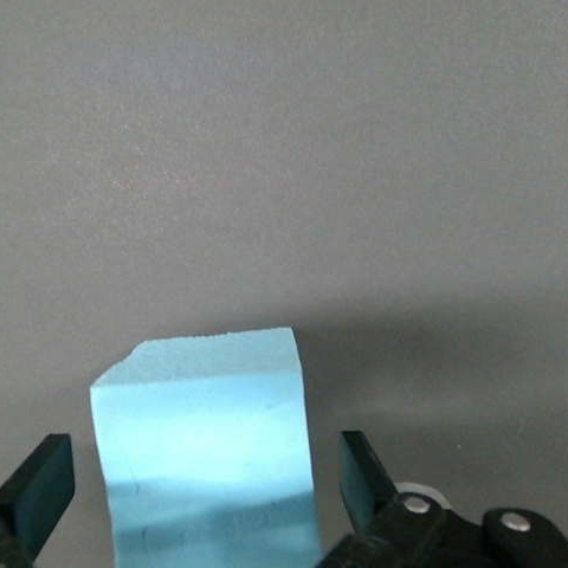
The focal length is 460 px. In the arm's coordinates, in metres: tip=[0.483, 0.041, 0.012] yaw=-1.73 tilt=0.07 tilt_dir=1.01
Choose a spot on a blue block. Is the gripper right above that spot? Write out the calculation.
Blue block: pixel (204, 456)
Spot straight below the gripper: (208, 462)
Gap right in the picture ≈ 0.006 m
Gap up in the picture ≈ 0.021 m
Picture right, in the arm's axes = (cos(yaw), sin(yaw)) = (cos(-1.73), sin(-1.73)) = (-0.159, -0.987)
Picture up, in the arm's axes = (-sin(yaw), cos(yaw)) = (0.987, -0.159)
Move = gap right × picture right + gap up × picture up = 0.006 × (-0.159, -0.987) + 0.021 × (0.987, -0.159) = (0.020, -0.009) m
New position = tip + move = (0.483, 0.041) + (0.020, -0.009) = (0.503, 0.032) m
Distance to move = √(0.020² + (-0.009)²) = 0.022 m
Lined up (within 0.02 m)? 0.022 ≥ 0.02, so no
